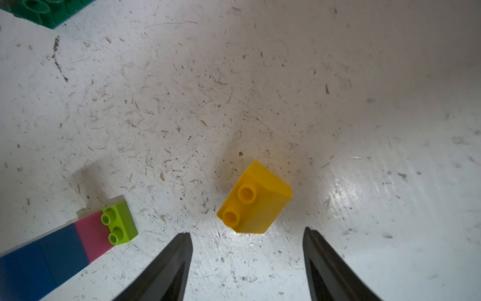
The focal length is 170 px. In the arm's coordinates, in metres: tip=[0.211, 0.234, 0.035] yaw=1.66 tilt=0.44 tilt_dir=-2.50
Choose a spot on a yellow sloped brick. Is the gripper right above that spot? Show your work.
Yellow sloped brick: pixel (256, 200)
Spot straight below the gripper: (247, 236)
Error right in the picture: about 0.005 m
Error up in the picture: about 0.024 m
Picture right, in the arm's axes = (cos(yaw), sin(yaw)) = (cos(1.66), sin(1.66)) = (-0.089, 0.996)
Picture up, in the arm's axes = (-sin(yaw), cos(yaw)) = (-0.996, -0.089)
Move = error right * picture right + error up * picture up = 0.005 * (-0.089, 0.996) + 0.024 * (-0.996, -0.089) = (-0.024, 0.003) m
Target = tip + move = (0.211, 0.234) + (-0.024, 0.003) = (0.187, 0.237) m
Distance to move = sqrt((-0.024)^2 + 0.003^2) = 0.024 m
Lined up (within 0.02 m)? 0.024 >= 0.02, so no
